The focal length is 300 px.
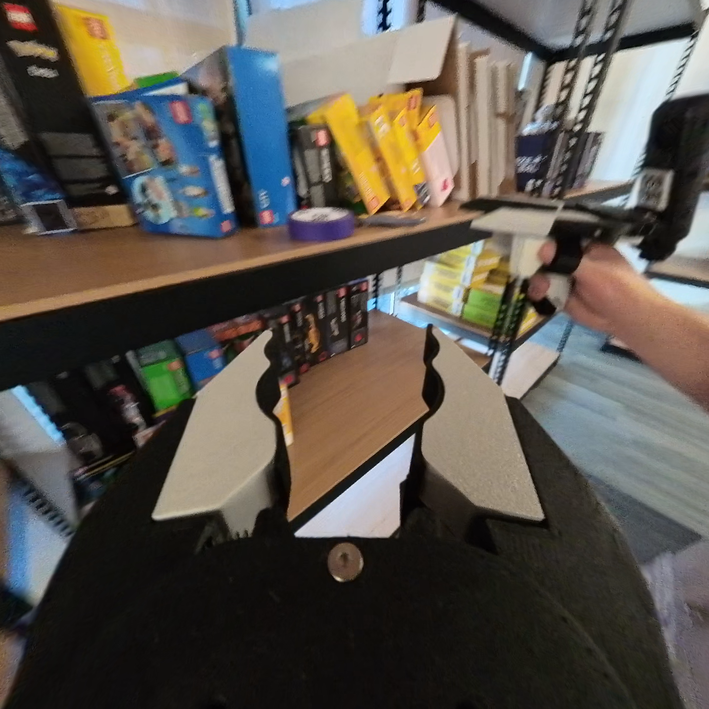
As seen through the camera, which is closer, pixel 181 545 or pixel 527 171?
pixel 181 545

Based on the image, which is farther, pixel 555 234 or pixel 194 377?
pixel 194 377

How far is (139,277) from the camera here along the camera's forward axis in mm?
280

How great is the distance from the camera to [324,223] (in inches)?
15.48

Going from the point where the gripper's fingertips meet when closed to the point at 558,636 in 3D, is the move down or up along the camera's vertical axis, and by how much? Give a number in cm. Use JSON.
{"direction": "down", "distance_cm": 5.4}

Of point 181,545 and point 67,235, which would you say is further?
point 67,235

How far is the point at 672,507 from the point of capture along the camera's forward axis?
4.266 ft

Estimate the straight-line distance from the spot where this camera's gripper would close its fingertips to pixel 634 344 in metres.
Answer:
0.33

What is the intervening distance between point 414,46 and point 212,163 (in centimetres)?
43.2

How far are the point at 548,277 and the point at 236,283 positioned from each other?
13.15 inches

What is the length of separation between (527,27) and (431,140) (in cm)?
139.5

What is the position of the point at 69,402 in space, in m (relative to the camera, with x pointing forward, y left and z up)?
(0.544, 0.522, -0.087)

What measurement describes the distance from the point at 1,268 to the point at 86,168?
240 millimetres

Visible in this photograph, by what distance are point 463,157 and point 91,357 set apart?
31.12 inches

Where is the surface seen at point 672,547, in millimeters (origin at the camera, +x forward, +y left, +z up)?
(1165, -1245, -756)

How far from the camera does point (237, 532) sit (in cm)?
6.7

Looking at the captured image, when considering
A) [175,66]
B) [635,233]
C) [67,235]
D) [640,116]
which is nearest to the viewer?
[635,233]

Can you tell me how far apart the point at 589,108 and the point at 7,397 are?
1.61 meters

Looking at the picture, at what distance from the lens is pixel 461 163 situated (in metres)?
0.70

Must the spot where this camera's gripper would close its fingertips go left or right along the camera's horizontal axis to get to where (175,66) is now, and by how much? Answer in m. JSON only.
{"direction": "left", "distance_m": 0.412}

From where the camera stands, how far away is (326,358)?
107.1 cm

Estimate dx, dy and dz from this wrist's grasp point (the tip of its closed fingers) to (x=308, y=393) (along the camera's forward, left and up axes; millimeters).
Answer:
(777, 144, -136)

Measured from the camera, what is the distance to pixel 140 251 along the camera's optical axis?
1.198 feet

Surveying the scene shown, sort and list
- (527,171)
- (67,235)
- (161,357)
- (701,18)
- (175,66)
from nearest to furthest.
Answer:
(67,235)
(161,357)
(175,66)
(527,171)
(701,18)

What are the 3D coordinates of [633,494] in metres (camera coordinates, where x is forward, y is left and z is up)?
(1.349, -1.264, -0.636)

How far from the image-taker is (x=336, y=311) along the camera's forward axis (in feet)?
3.31

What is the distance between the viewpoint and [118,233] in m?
0.45
